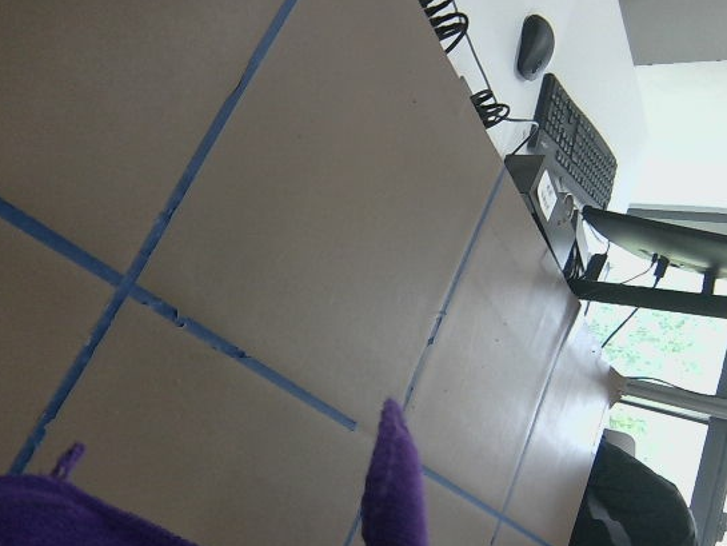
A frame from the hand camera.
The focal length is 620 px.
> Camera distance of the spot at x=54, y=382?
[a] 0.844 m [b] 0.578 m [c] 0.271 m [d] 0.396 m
d
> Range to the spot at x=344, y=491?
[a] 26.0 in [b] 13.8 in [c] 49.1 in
a
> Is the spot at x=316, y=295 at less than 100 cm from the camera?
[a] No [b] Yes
b
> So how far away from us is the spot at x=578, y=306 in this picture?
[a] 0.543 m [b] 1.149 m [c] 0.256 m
b
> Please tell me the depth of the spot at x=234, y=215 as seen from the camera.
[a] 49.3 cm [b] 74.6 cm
a
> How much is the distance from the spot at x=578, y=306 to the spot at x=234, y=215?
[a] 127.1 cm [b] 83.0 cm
b
